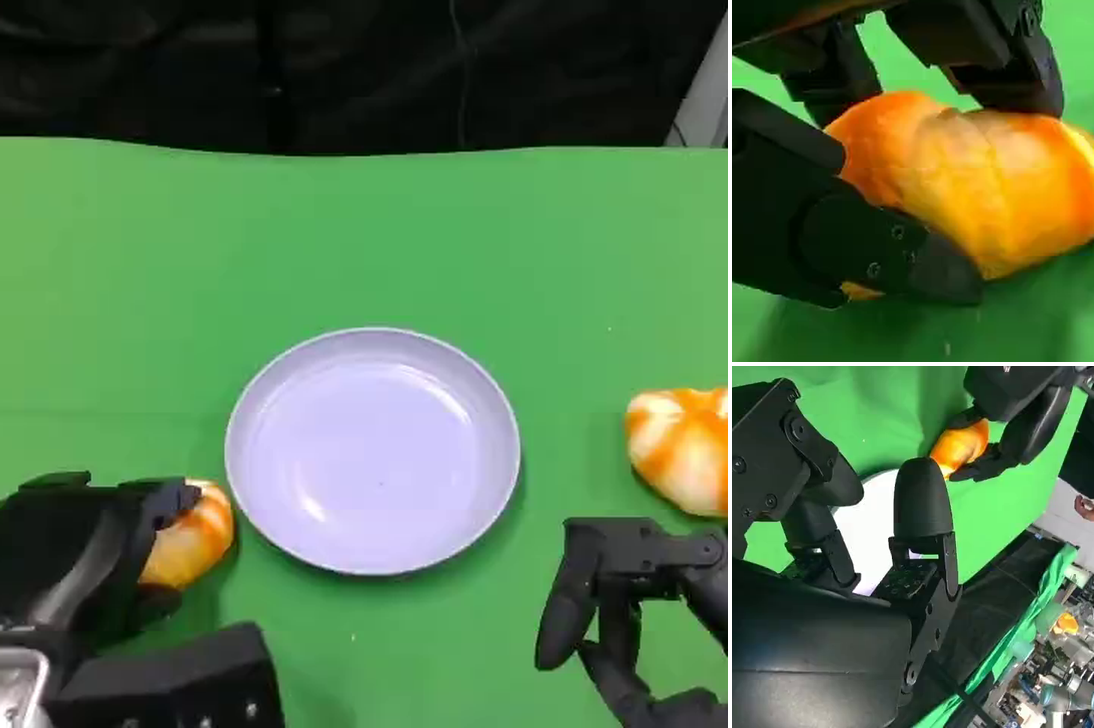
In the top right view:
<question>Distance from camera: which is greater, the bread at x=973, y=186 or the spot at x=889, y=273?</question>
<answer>The bread at x=973, y=186 is the farther one.</answer>
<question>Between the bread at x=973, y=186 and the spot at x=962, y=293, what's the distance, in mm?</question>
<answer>approx 28 millimetres</answer>
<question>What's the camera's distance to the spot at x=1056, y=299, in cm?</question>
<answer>Roughly 15.7 centimetres from the viewpoint.</answer>
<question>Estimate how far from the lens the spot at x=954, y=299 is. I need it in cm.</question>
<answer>Around 14.1 centimetres.</answer>
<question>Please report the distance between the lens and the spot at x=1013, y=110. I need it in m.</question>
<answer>The spot at x=1013, y=110 sits about 0.160 metres away.</answer>
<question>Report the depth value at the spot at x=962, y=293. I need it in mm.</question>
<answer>Roughly 143 millimetres.</answer>
